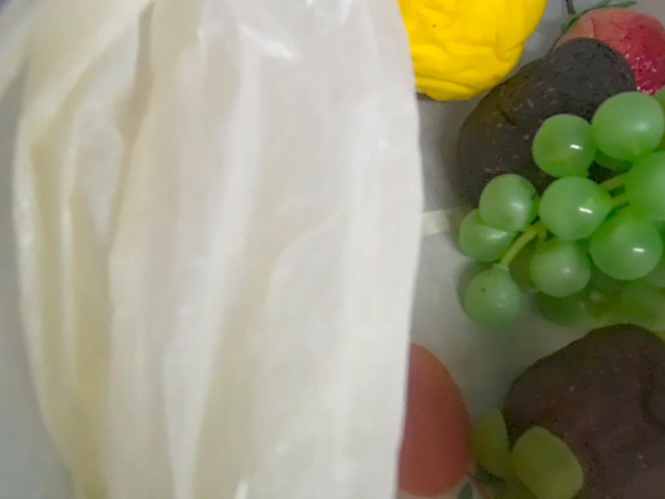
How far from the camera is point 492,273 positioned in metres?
0.216

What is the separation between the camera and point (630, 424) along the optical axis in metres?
0.175

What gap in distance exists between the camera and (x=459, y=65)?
215mm

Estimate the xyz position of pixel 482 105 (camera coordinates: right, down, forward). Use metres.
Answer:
(0.052, -0.049, 0.229)

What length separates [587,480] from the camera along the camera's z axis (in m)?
0.171

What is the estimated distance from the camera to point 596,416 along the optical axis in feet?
0.578

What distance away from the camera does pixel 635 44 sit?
0.791ft

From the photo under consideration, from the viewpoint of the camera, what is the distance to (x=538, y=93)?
0.219m

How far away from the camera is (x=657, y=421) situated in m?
0.176

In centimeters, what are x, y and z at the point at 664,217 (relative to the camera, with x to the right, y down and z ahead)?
(9.4, -0.9, 19.0)

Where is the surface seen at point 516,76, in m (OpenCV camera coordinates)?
(0.063, -0.058, 0.226)

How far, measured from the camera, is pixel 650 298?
0.207 meters
